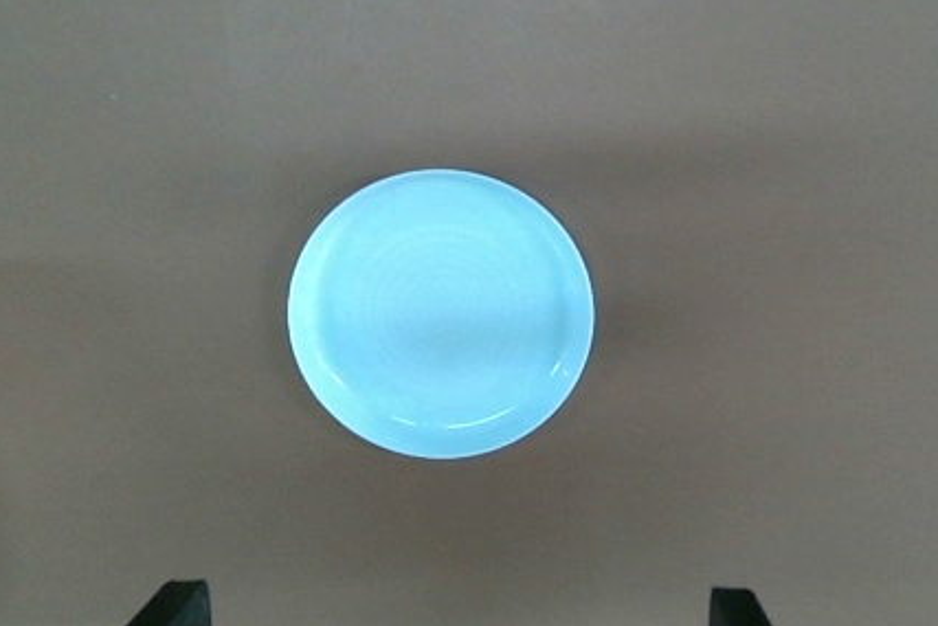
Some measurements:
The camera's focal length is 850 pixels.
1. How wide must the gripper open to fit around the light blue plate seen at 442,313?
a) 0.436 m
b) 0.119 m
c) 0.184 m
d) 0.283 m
c
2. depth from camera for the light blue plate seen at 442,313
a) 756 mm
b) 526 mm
b
